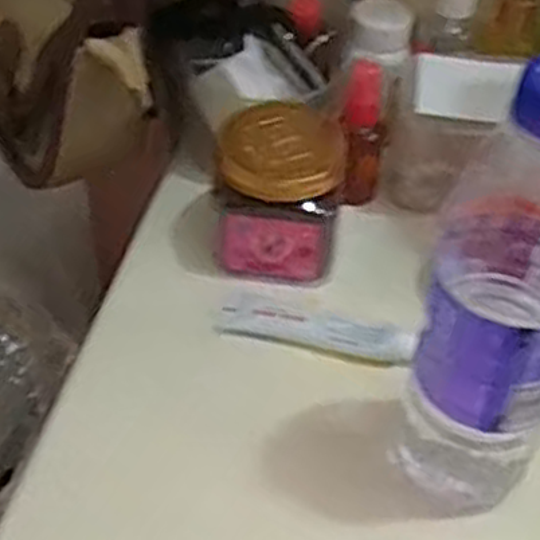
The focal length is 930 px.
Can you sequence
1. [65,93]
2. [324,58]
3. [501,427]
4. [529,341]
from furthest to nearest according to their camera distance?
[324,58] → [65,93] → [501,427] → [529,341]

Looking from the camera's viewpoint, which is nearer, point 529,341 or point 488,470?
point 529,341

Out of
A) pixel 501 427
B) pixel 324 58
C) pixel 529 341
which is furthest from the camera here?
pixel 324 58

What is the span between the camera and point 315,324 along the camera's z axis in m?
0.509

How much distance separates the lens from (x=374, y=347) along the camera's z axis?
499mm

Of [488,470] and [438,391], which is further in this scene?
[488,470]

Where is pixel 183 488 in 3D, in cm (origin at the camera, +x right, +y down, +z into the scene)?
(-4.2, 10.5, 45.7)

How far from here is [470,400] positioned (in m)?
0.384

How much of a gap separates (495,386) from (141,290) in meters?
0.228

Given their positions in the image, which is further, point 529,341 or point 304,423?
point 304,423

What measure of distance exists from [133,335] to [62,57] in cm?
15.5

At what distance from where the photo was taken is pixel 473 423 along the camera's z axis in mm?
392

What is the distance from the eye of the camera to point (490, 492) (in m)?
0.454

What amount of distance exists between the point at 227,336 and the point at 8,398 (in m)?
0.258

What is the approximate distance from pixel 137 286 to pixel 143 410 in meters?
0.086

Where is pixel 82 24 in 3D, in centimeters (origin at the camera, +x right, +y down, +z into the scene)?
(-9.9, -12.9, 48.2)

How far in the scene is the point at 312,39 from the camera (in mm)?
558

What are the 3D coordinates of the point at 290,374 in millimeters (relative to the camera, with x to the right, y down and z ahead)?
(11, 54, 491)

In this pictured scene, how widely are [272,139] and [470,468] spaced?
0.644 feet

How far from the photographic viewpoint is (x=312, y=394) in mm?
484

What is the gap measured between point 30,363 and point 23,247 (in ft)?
0.300

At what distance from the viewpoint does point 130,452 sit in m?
0.455

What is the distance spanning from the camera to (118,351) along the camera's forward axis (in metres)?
0.494
